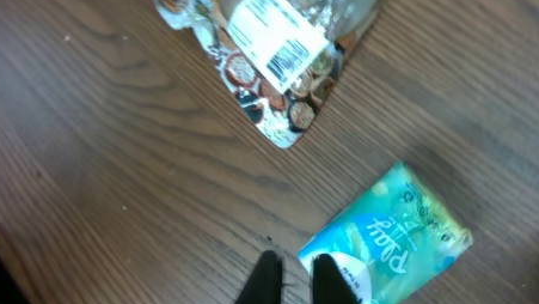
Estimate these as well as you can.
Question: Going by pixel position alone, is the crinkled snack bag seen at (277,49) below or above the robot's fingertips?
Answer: Above

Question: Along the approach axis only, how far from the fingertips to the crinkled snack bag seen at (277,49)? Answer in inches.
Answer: 5.4 in

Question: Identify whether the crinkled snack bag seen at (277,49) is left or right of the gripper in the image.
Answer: Left

